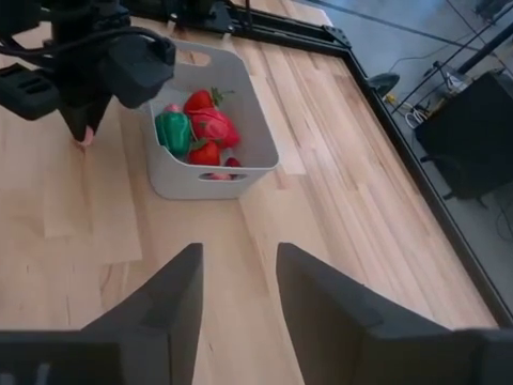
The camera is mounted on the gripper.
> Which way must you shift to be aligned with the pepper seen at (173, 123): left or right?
left
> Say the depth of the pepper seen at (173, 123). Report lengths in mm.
~410 millimetres
